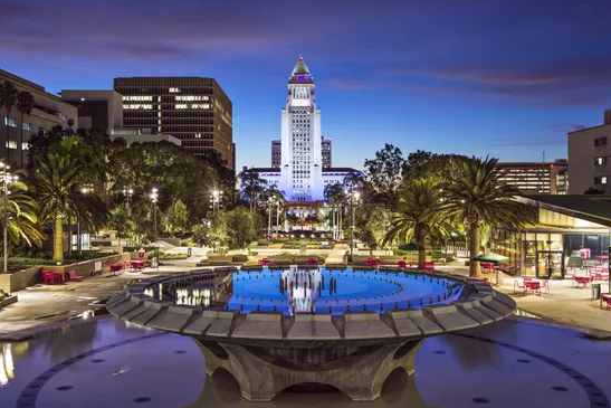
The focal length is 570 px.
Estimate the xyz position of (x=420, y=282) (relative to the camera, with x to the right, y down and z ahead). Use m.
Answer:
(4.11, 2.79, 20.39)

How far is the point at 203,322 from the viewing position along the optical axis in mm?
13169

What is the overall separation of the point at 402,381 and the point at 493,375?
9.09 feet

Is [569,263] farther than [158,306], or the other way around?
[569,263]

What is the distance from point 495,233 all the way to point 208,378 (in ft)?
111

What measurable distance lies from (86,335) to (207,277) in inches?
199

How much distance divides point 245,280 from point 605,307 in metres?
17.6

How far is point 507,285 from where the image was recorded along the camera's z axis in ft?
115

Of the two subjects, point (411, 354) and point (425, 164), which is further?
point (425, 164)

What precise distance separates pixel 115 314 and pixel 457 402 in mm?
9108

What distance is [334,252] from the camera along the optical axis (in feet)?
205

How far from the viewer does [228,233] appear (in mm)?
52322

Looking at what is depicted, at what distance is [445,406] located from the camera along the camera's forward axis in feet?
45.9

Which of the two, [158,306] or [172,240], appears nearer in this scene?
[158,306]

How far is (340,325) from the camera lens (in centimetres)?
1266

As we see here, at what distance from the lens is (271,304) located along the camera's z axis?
50.3 feet

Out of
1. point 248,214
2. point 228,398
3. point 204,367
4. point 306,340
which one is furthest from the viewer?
point 248,214

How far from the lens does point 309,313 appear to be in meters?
13.3

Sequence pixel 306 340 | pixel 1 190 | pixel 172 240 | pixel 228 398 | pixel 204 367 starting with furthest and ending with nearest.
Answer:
pixel 172 240 > pixel 1 190 > pixel 204 367 > pixel 228 398 > pixel 306 340

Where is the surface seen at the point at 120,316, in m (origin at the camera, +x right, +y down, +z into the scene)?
(-4.85, 2.95, 14.83)

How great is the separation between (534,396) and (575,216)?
2315cm

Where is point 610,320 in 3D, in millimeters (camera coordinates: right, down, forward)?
(12879, 4909, 24219)

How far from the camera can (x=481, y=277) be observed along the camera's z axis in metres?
34.2
